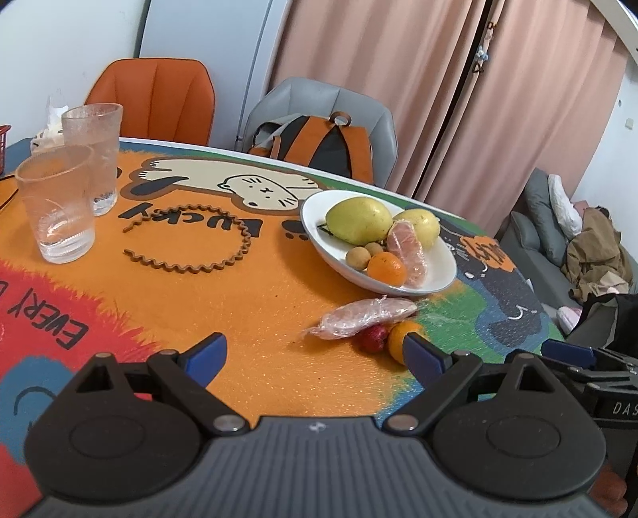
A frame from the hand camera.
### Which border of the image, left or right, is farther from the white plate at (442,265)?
left

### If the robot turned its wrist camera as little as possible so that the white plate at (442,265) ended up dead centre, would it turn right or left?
right

